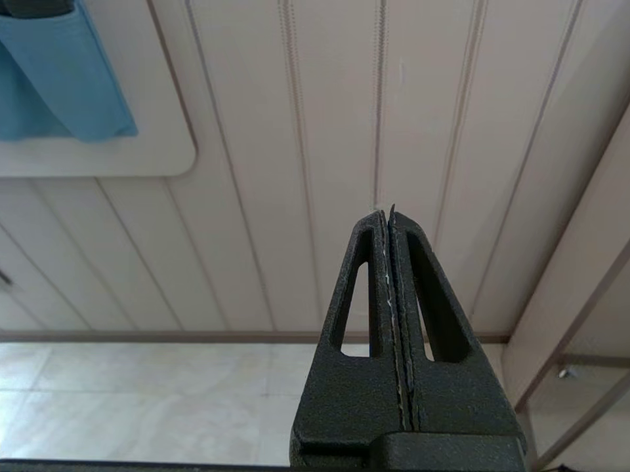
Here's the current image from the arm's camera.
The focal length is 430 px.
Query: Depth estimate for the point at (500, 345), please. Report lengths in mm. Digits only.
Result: 1098
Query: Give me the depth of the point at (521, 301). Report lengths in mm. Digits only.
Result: 966
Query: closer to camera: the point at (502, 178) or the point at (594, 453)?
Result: point at (502, 178)
